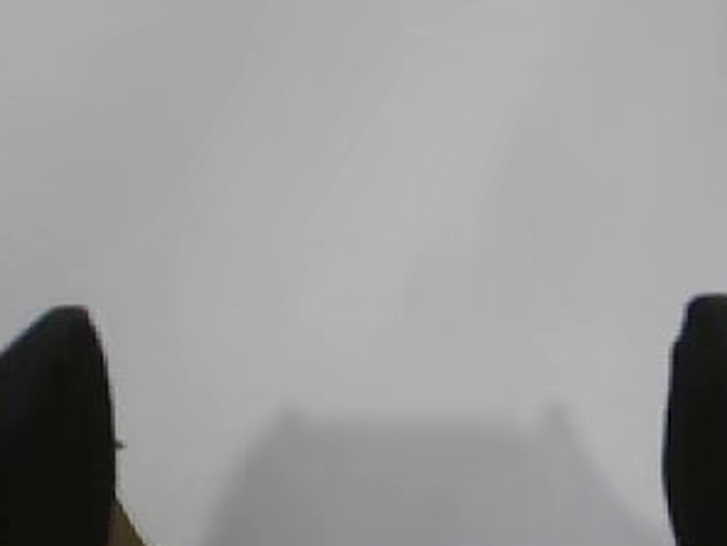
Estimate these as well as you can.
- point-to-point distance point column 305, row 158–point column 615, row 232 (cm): 8
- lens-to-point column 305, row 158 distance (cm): 32
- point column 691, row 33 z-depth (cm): 33
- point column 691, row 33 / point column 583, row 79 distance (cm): 4
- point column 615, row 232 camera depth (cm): 31
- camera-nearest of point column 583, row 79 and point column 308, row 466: point column 308, row 466
